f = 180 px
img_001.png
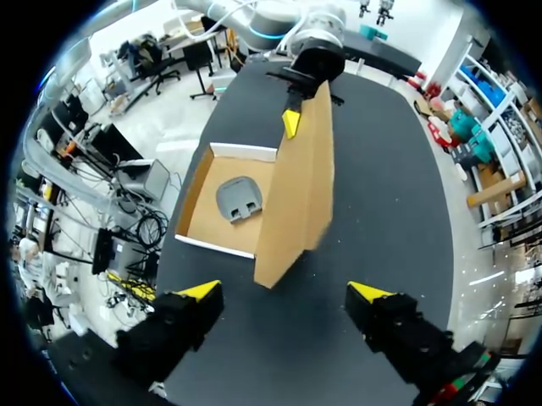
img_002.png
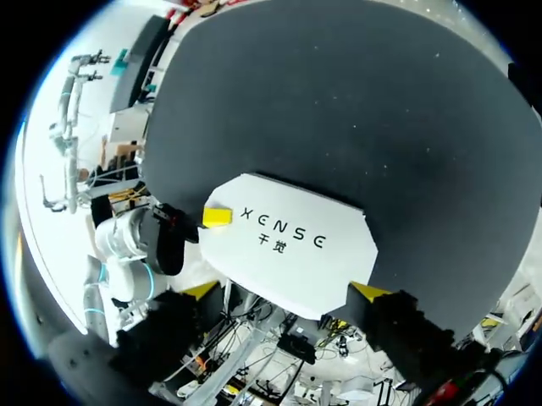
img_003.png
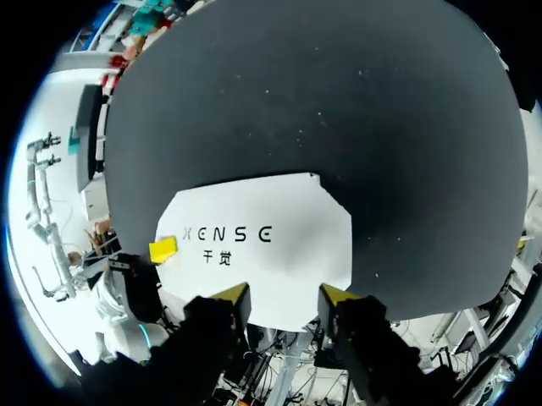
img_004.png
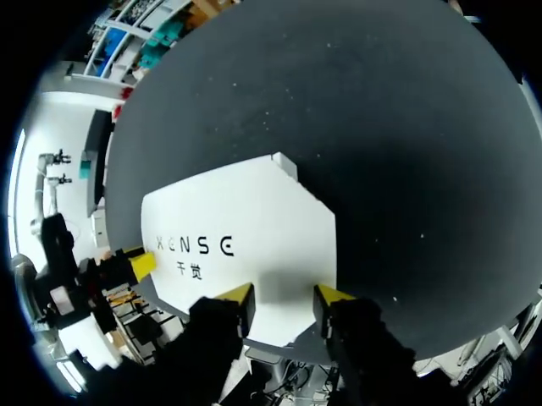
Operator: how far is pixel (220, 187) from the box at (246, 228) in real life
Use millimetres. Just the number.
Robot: 39
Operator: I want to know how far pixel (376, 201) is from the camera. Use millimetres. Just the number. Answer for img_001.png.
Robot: 338
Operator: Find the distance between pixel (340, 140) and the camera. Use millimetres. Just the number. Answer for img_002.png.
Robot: 241
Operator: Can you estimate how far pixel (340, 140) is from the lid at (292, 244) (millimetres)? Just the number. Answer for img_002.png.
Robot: 170
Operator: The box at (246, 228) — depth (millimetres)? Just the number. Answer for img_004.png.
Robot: 121
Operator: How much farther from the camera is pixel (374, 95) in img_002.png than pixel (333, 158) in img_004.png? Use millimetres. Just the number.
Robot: 63
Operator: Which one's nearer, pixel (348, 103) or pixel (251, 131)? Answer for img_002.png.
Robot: pixel (348, 103)
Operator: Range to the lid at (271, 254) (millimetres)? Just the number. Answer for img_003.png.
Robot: 165
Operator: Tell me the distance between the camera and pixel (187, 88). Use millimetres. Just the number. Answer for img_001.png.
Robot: 1611
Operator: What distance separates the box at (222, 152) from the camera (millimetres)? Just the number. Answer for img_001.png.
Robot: 337
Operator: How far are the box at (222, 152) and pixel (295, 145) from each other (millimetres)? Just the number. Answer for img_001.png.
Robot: 191
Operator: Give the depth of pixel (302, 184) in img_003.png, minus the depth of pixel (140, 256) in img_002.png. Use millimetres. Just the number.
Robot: -80
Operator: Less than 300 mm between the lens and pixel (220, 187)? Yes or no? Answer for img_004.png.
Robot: yes
